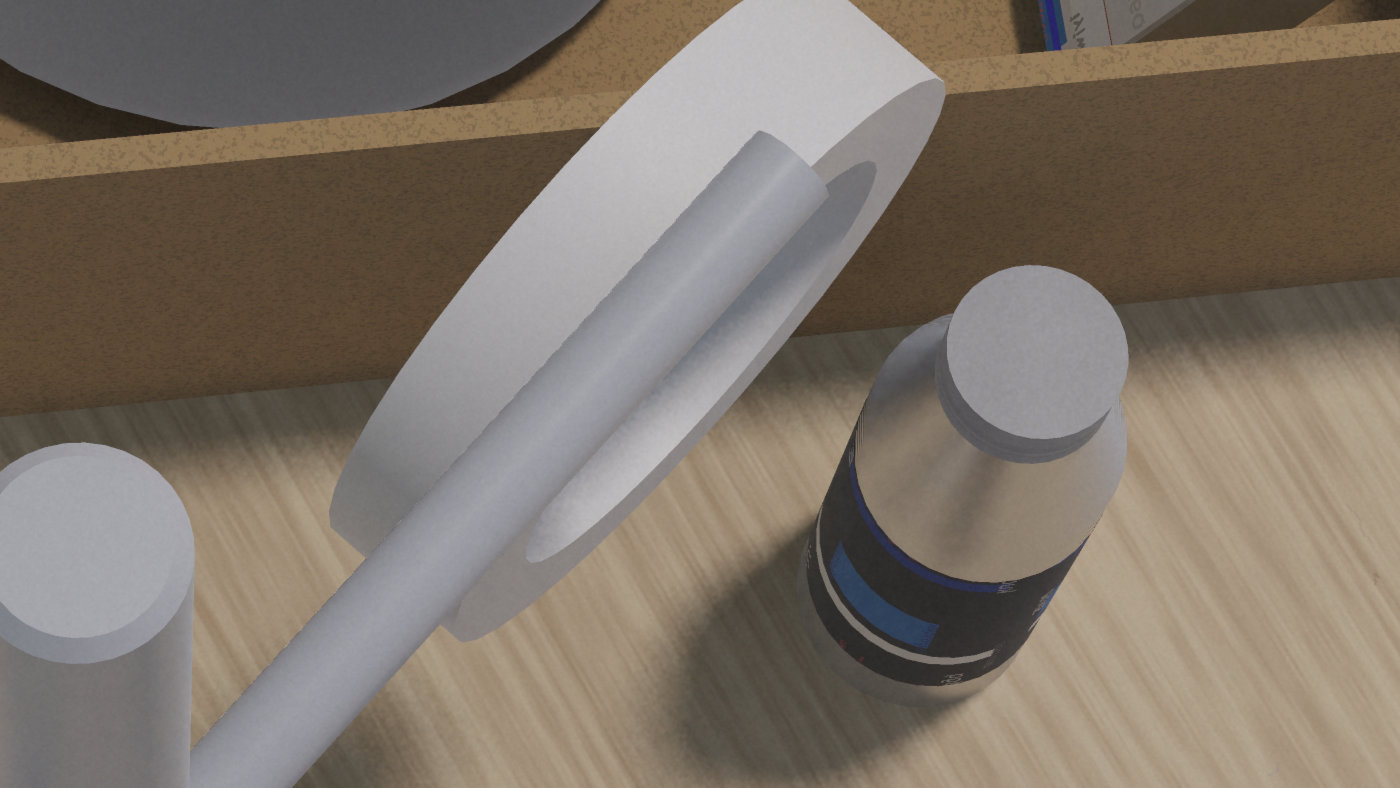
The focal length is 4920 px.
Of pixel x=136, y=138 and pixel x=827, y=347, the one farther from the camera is pixel x=827, y=347.
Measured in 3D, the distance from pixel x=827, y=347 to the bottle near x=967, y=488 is 12.8 cm.
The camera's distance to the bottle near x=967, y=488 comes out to 82.0 cm.
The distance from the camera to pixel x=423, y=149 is 82.3 cm.
